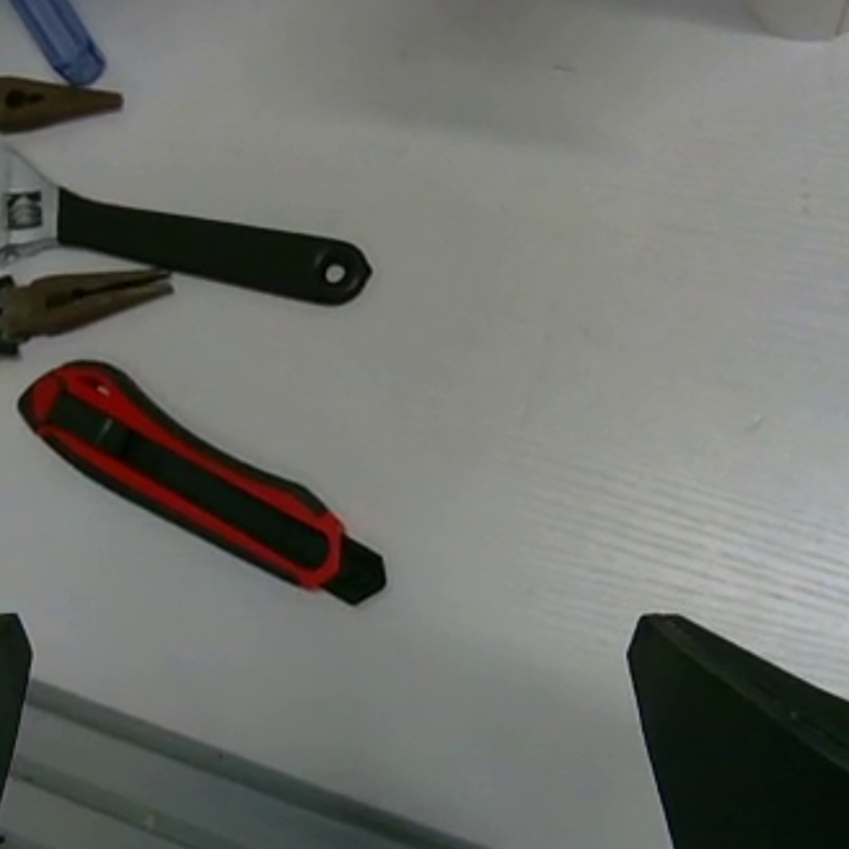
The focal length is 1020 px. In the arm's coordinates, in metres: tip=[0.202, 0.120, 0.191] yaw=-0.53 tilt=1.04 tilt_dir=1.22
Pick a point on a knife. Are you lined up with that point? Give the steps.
Knife: pixel (205, 482)
Going straight down, the gripper lands at: (503, 646)
Gap right in the picture: about -0.102 m
Gap up in the picture: about 0.059 m
Picture right, in the arm's axes = (cos(yaw), sin(yaw)) = (cos(-0.53), sin(-0.53)) = (0.863, -0.506)
Picture up, in the arm's axes = (-sin(yaw), cos(yaw)) = (0.506, 0.863)
Move = gap right * picture right + gap up * picture up = -0.102 * (0.863, -0.506) + 0.059 * (0.506, 0.863) = (-0.058, 0.103) m
Goal = tip + move = (0.202, 0.120) + (-0.058, 0.103) = (0.144, 0.223) m
Length of the move = sqrt((-0.058)^2 + 0.103^2) = 0.118 m
Lined up (within 0.02 m)? 0.118 >= 0.02, so no
